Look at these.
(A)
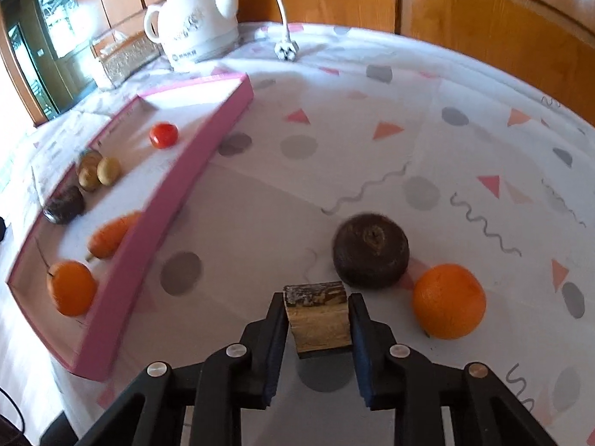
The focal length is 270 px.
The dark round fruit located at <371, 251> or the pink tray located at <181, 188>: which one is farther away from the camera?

the pink tray

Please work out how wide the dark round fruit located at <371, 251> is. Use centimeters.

4.2 cm

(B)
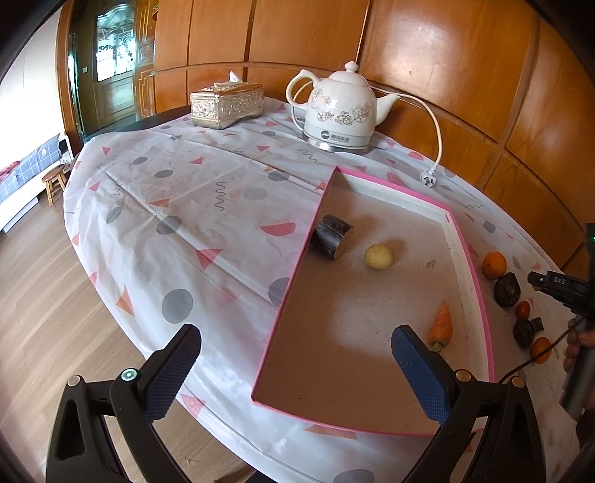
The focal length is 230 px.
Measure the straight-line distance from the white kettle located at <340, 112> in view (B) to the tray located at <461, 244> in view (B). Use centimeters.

31.1 cm

